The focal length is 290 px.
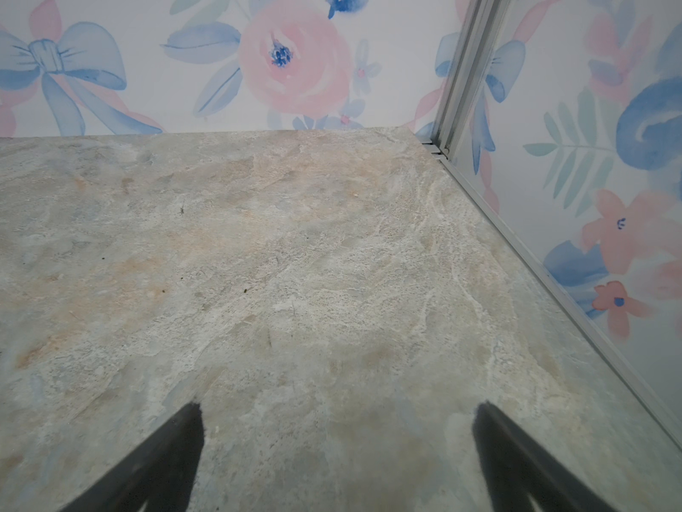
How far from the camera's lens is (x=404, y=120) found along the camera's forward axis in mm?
450

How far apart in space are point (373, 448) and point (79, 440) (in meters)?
0.158

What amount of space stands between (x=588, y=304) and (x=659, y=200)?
0.109 meters

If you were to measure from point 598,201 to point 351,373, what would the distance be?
0.283 meters

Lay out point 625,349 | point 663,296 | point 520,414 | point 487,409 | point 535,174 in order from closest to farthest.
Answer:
point 487,409, point 520,414, point 663,296, point 625,349, point 535,174

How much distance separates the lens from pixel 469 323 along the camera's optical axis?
0.221m

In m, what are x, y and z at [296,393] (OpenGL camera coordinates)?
(-0.028, -0.079, -0.178)

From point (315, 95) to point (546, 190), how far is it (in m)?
0.311

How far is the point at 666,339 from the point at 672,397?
0.045 meters

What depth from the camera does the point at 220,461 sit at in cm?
15.3

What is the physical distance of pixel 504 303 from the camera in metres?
0.238

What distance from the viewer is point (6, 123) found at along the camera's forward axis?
34.0 centimetres

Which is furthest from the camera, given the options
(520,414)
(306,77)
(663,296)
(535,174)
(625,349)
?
(306,77)

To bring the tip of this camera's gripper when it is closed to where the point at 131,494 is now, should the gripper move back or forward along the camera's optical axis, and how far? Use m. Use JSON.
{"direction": "back", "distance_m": 0.032}

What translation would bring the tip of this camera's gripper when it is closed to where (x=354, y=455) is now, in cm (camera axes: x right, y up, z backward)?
(0.8, -5.3, -6.5)

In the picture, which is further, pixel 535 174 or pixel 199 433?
pixel 535 174

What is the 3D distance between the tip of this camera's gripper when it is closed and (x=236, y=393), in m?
0.106

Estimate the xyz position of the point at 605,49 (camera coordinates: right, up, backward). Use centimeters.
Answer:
(23.5, 17.2, -25.5)

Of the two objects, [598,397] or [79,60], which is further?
[79,60]

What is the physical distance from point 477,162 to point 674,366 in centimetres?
29.4

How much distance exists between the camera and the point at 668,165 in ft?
0.739

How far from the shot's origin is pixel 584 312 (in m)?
0.299

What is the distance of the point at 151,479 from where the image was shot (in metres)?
0.068

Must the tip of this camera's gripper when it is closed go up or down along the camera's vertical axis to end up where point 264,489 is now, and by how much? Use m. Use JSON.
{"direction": "down", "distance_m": 0.061}

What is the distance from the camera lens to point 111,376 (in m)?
0.175

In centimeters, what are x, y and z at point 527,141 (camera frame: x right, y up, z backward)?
(22.1, 12.8, -34.1)

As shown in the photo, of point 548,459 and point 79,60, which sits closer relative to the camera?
point 548,459
